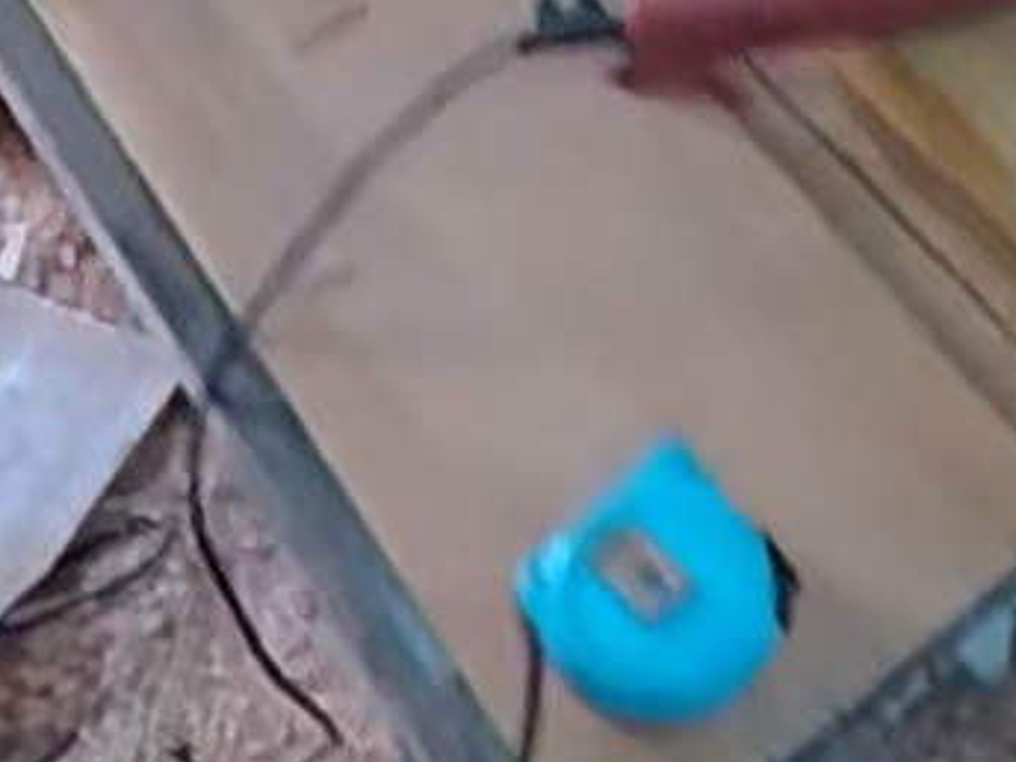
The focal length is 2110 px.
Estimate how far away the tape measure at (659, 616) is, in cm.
69.4
